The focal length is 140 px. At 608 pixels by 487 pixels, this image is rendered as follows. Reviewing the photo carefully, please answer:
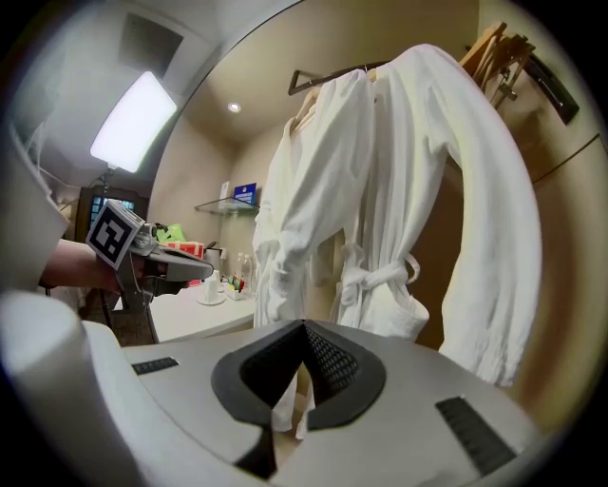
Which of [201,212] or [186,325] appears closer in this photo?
[186,325]

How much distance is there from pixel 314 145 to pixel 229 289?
74.1cm

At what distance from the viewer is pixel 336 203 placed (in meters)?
0.226

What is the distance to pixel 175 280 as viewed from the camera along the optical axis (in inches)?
6.23

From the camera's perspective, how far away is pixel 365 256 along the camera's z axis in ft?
0.775

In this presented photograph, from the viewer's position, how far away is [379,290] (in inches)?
8.07

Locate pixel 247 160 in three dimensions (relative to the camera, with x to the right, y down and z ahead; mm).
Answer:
(-458, -651, 974)

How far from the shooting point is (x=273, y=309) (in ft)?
0.913

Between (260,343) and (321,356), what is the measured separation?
0.040 m

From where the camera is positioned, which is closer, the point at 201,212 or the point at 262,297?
the point at 262,297

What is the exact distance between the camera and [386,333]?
0.175 m

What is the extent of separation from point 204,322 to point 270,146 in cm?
105.2

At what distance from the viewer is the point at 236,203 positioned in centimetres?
72.6

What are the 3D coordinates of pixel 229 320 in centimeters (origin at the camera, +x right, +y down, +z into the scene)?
(-29.9, 29.4, 48.0)

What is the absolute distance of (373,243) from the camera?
226 millimetres

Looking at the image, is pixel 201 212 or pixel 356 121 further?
pixel 201 212

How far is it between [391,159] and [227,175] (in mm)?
1257

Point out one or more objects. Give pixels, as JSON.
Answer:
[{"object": "rail", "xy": [322, 77]}]
